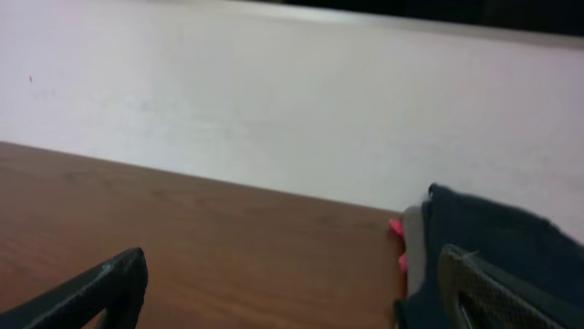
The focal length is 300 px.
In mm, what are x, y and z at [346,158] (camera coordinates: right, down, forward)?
(117, -9, 607)

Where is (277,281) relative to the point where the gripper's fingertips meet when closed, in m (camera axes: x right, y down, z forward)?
(-0.015, 0.125, 0.303)

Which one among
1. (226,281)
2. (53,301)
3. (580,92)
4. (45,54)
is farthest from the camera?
(45,54)

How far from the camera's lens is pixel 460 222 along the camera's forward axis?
46.4cm

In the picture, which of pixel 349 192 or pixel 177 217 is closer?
pixel 177 217

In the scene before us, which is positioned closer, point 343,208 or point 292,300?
point 292,300

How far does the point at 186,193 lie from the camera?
0.597m

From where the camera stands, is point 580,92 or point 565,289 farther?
point 580,92

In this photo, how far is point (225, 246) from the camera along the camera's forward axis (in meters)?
0.455

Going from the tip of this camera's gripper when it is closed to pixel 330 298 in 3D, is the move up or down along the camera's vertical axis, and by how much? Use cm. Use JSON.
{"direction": "down", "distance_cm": 14.0}

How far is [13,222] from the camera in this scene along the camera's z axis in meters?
0.444

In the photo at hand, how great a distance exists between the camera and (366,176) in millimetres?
613

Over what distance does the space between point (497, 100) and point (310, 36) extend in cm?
35.9

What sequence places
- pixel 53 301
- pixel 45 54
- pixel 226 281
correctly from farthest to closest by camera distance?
1. pixel 45 54
2. pixel 226 281
3. pixel 53 301

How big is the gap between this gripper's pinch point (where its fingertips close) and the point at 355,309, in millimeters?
323

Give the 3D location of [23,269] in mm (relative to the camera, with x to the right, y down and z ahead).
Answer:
(-329, 131, 363)

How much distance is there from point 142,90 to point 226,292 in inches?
18.52

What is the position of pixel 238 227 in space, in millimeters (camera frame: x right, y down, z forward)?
(-87, 109, 508)

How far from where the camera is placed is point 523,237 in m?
0.443

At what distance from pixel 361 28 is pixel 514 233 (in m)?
0.418

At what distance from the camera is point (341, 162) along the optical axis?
2.006ft

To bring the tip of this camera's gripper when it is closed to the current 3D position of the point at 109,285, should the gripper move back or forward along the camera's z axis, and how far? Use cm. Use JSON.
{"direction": "back", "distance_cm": 1.7}

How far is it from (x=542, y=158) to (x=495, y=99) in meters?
0.149

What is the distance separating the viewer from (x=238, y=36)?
1.844 feet

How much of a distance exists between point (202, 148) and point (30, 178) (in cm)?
33.0

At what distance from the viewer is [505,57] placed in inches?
20.06

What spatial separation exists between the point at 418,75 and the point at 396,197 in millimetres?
246
